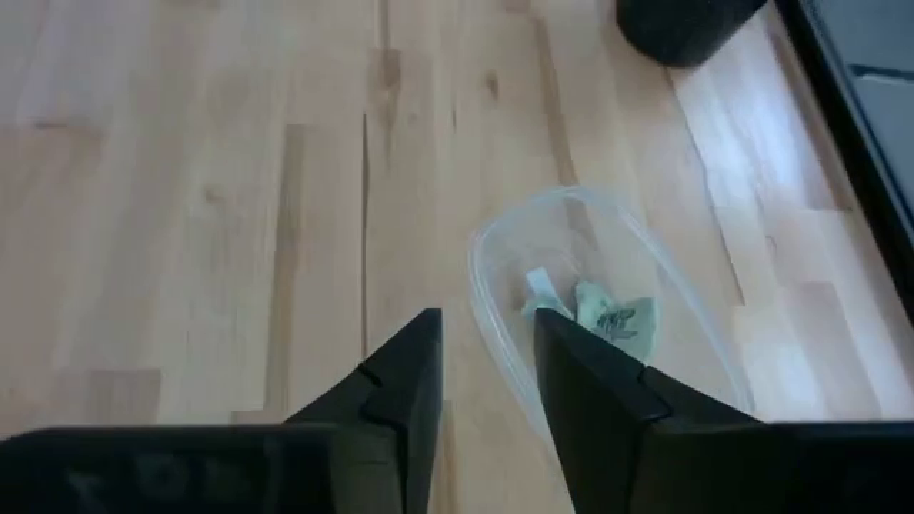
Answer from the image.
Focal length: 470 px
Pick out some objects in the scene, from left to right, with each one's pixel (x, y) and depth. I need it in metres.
1. clear plastic container: [573, 234]; 0.277 m
2. green wrapped candy: [630, 327]; 0.238 m
3. black cup: [681, 33]; 0.325 m

